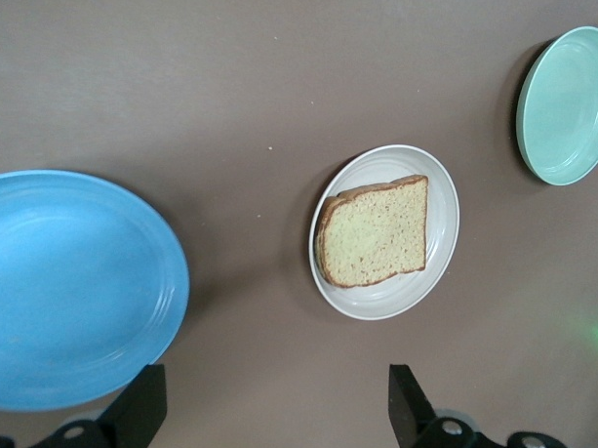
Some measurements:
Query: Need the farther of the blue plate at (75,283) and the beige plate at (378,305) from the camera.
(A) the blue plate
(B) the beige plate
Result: B
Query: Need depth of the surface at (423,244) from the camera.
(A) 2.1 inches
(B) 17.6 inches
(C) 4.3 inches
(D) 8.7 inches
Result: B
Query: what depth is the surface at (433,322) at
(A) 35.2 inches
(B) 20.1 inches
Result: B
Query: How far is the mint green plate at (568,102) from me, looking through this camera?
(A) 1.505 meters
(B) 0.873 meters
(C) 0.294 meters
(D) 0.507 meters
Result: D
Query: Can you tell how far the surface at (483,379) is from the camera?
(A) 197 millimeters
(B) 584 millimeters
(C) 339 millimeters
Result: B
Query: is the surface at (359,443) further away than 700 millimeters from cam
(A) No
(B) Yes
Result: A
